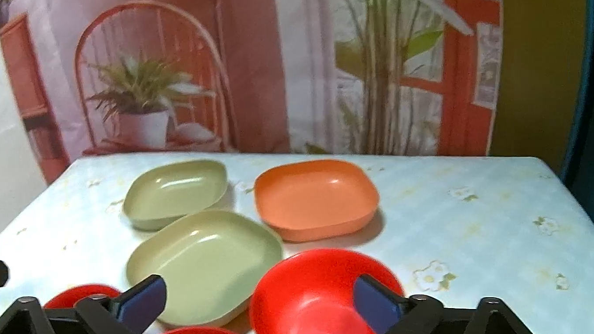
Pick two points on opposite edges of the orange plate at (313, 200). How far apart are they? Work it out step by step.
True span: about 15.0 cm
Edge pixels: (257, 209), (376, 190)
Apparent span = sqrt((376 - 257)^2 + (209 - 190)^2) = 121 px
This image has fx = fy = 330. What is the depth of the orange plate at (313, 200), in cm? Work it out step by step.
Depth = focal length * true span / apparent span = 330 * 15.0 / 121 = 40.9 cm
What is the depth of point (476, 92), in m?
0.466
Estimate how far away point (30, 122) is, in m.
0.824
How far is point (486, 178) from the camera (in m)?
0.428
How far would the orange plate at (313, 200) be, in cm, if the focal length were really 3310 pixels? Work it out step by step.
Depth = focal length * true span / apparent span = 3310 * 15.0 / 121 = 410.3 cm
